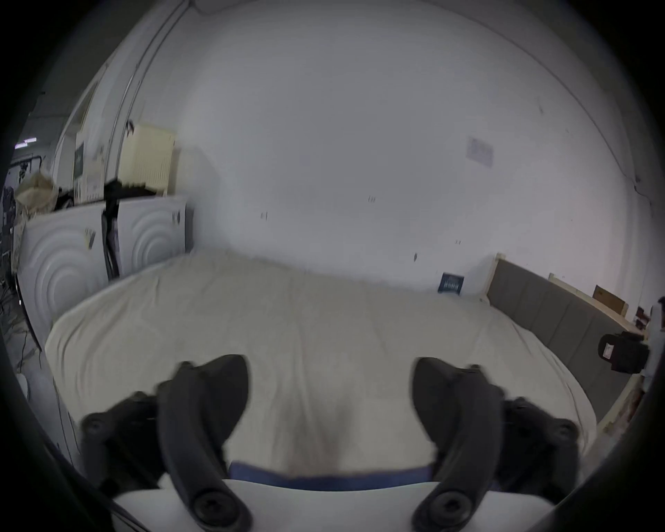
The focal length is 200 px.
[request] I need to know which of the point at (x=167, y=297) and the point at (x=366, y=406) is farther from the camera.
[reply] the point at (x=167, y=297)
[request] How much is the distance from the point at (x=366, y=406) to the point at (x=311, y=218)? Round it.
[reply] 103 centimetres
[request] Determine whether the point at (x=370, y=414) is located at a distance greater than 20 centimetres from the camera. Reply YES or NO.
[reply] YES
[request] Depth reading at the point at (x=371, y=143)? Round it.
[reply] 100 centimetres
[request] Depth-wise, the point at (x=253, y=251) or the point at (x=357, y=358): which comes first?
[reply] the point at (x=357, y=358)
